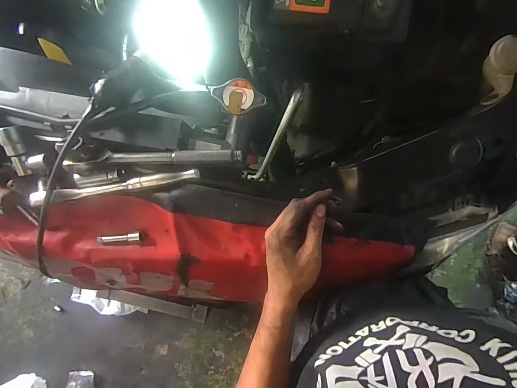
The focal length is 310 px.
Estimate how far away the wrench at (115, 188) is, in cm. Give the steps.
Edges: (28, 200), (200, 174)
Real span parallel to the image plane ≈ 23.7 cm
Span in the image = √((200 − 28)² + (200 − 174)²) = 174 px
Distance = focal length × real span / span in the image = 310 × 23.7 / 174 = 42.2 cm
